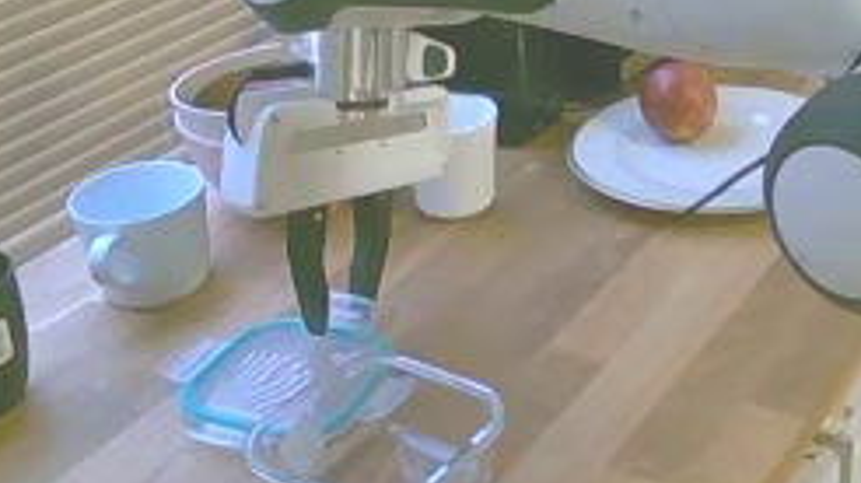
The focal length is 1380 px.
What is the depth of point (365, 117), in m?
0.959
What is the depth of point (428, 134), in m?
1.012
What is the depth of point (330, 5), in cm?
76.7
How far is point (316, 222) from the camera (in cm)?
94.6
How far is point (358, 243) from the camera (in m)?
1.008
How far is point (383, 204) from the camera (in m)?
0.997
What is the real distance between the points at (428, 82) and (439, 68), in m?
0.013
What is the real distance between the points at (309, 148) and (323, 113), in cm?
2.5
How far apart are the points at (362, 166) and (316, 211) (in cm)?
4.6
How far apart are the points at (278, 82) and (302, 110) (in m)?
0.024
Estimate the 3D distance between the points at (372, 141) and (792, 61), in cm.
38.9
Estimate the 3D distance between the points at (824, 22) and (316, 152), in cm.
41.8
